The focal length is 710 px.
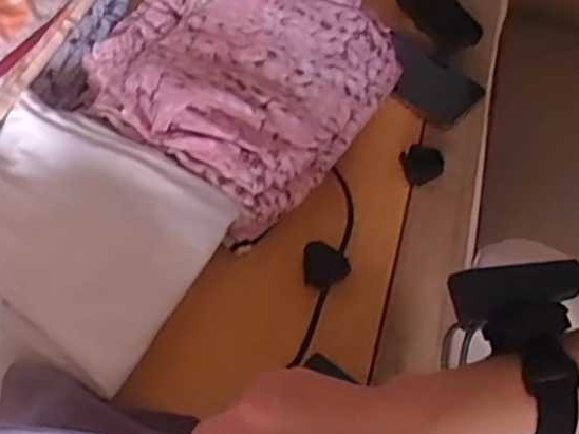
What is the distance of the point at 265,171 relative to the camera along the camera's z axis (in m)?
0.574

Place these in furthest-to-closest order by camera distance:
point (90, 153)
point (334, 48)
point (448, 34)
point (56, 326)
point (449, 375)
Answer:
1. point (448, 34)
2. point (334, 48)
3. point (90, 153)
4. point (56, 326)
5. point (449, 375)

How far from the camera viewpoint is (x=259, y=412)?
0.377 m

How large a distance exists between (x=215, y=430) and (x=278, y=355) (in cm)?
18.2

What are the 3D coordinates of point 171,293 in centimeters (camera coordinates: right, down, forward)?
(-9.0, 5.7, 54.4)

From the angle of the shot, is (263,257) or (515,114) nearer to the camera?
(263,257)

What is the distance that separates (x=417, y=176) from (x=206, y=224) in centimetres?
21.2

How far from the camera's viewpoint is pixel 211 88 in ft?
1.961

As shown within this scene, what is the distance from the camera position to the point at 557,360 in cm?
37.6

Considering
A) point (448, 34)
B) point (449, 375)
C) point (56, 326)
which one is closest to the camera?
point (449, 375)

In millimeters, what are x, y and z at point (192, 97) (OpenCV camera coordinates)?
(-80, -99, 580)

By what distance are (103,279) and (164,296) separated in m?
0.048

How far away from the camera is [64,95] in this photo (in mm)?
650

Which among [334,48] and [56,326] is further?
[334,48]

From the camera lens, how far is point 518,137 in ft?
5.418

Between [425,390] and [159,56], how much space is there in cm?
37.0

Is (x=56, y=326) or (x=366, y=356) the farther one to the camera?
(x=366, y=356)

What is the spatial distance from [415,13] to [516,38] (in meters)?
0.835

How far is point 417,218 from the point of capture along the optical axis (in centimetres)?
65.2

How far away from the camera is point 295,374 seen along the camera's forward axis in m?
0.409

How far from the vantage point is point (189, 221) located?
561mm

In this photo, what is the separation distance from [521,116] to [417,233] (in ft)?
3.575

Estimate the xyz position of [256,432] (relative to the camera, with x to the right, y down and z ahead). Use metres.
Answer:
(-0.018, 0.112, 0.381)
